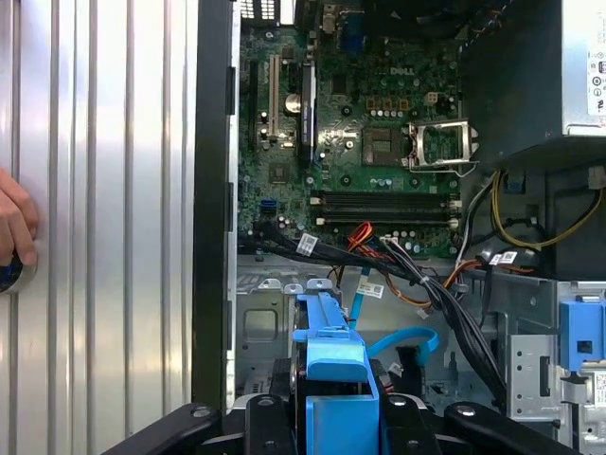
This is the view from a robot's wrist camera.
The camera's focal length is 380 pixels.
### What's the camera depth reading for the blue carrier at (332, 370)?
Approximately 117 millimeters.

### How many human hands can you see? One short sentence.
There is one hand, partly in view at the left edge.

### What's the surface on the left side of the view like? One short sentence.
It's a silver metal surface with long parallel grooves.

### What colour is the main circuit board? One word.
Green

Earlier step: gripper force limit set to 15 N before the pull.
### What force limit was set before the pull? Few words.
15 N

